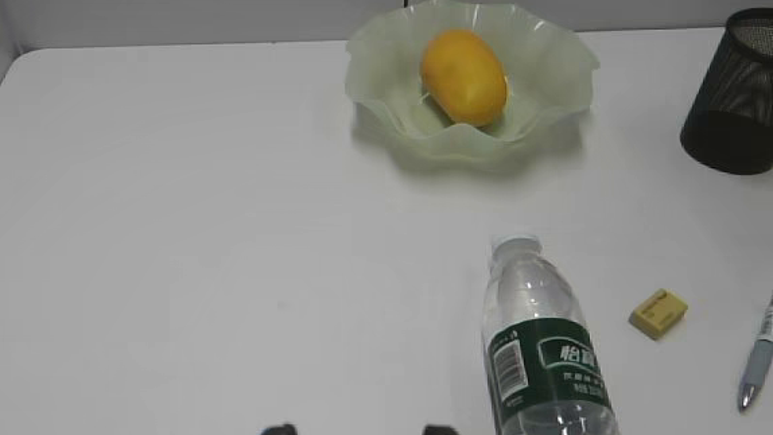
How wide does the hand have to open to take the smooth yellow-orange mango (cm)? approximately 6.1 centimetres
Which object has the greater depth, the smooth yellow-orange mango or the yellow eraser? the smooth yellow-orange mango
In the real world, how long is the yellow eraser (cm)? approximately 3.4 centimetres
